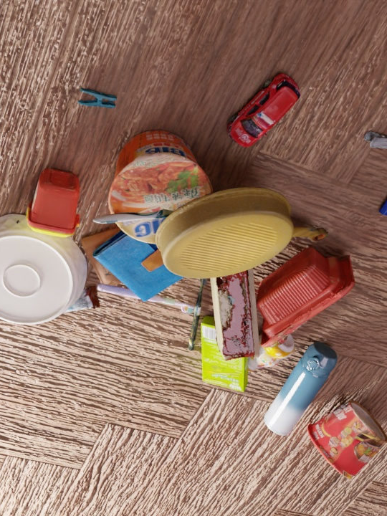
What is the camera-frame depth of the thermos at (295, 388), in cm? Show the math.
Opposite edges: (329, 345), (271, 431)
True size across the view ≈ 20.4 cm
Apparent size = √((329 - 271)² + (431 - 345)²) = 104 px
Focal length ≈ 660 px
Distance = focal length · true size / apparent size = 660 · 20.4 / 104 = 129.5 cm
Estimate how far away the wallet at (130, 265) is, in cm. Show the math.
Opposite edges: (110, 238), (165, 288)
True size across the view ≈ 12.3 cm
Apparent size = √((165 - 110)² + (288 - 238)²) = 74 px
Distance = focal length · true size / apparent size = 660 · 12.3 / 74 = 109.7 cm
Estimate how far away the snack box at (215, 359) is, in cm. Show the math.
Opposite edges: (212, 316), (212, 385)
True size across the view ≈ 12.9 cm
Apparent size = 385 - 316 = 69 px
Distance = focal length · true size / apparent size = 660 · 12.9 / 69 = 123.4 cm
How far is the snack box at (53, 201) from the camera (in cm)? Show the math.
Opposite edges: (52, 168), (52, 233)
True size across the view ≈ 10.0 cm
Apparent size = 233 - 168 = 65 px
Distance = focal length · true size / apparent size = 660 · 10.0 / 65 = 101.5 cm
